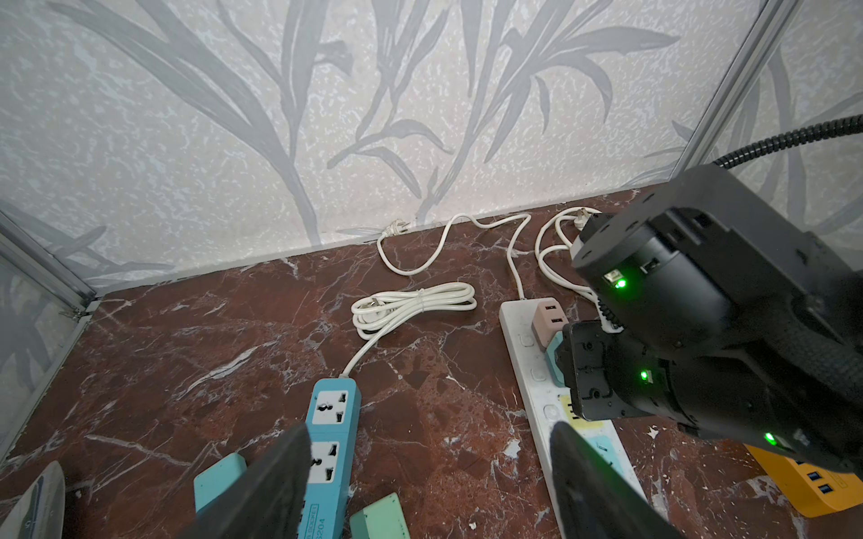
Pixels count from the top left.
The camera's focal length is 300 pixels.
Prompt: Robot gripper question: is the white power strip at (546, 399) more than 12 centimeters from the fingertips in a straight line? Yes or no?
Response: Yes

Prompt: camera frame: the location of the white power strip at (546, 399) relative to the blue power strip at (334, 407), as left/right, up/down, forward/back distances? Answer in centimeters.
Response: right 23.3, up 0.8, back 0.2

